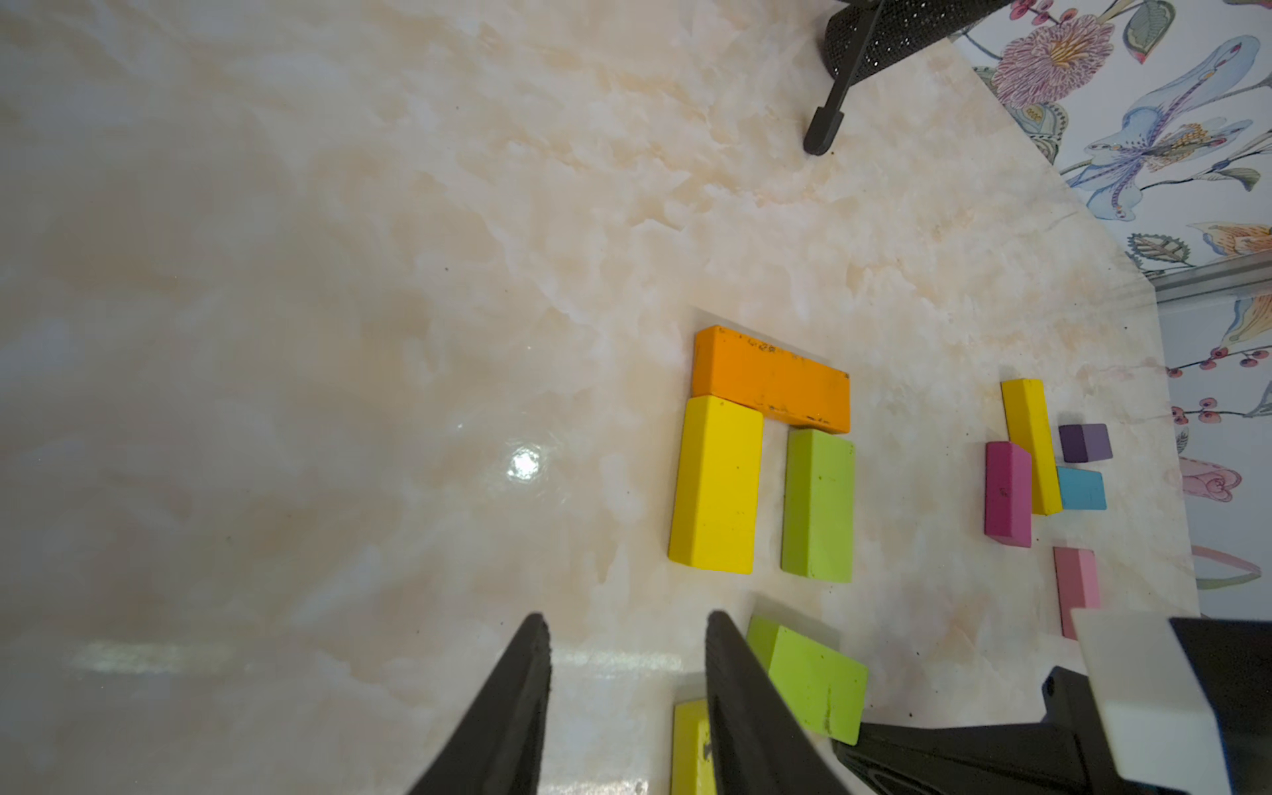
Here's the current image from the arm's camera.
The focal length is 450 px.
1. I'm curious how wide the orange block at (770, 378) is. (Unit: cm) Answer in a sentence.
The orange block at (770, 378) measures 3.1 centimetres across.
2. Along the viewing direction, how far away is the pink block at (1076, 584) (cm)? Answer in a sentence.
The z-distance from the camera to the pink block at (1076, 584) is 32.5 centimetres.
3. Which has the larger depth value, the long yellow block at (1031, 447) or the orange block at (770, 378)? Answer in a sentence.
Of the long yellow block at (1031, 447) and the orange block at (770, 378), the one sitting further away is the long yellow block.
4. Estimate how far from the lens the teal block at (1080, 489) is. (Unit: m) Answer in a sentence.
The teal block at (1080, 489) lies at roughly 0.345 metres from the camera.
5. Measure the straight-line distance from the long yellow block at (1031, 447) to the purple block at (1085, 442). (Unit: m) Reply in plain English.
Straight-line distance, the long yellow block at (1031, 447) to the purple block at (1085, 442): 0.098 metres.
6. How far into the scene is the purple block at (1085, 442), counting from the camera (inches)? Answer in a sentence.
Relative to the camera, the purple block at (1085, 442) sits at a depth of 14.3 inches.
